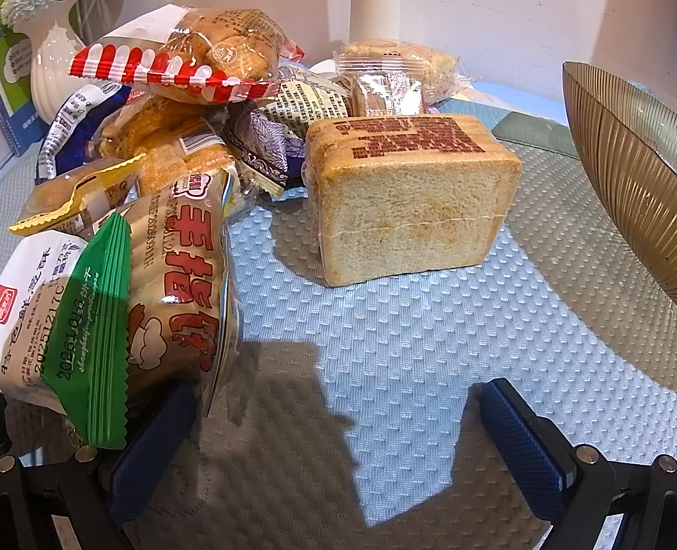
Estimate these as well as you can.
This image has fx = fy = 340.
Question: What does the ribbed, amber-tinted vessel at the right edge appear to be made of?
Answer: It appears to be made of translucent glass or plastic.

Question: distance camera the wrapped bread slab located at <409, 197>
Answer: It's 4.3 inches away.

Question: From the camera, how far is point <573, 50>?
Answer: 10.4 inches, roughly.

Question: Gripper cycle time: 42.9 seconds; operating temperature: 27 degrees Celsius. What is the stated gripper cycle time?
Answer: 42.9 seconds

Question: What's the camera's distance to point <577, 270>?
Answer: About 5.6 inches.

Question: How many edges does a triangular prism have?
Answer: A triangular prism has nine edges.

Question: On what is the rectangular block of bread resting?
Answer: The block of bread is resting on a textured blue and grey cloth or mat.

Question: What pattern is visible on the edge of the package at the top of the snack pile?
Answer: The edge of that package has red and white stripes.

